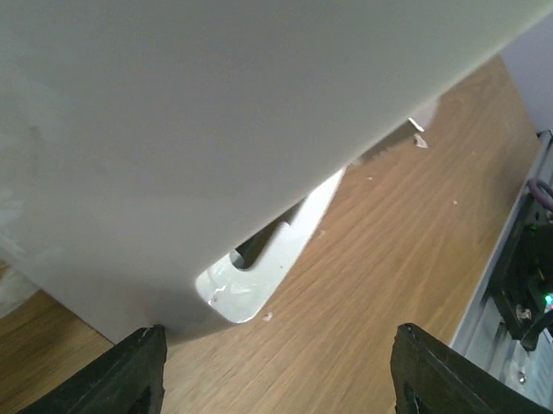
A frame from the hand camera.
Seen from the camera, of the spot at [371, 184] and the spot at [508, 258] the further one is the spot at [508, 258].
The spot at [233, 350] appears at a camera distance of 14.6cm.
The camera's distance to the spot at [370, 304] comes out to 20.5cm.
